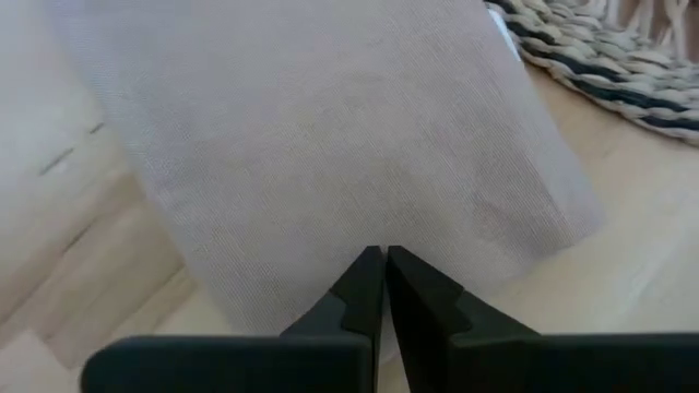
A string stretched from the beige napkin at x=327, y=142 to the spot at x=24, y=177 would measure 9 centimetres.
The spot at x=314, y=142 appears at a camera distance of 11 centimetres.
As the crow flies, the spot at x=314, y=142 to the spot at x=591, y=331 is 11 centimetres.
The camera's distance to the beige napkin at x=327, y=142 comes out to 11 centimetres.
In camera coordinates, the spot at x=347, y=251 has a depth of 11 centimetres.
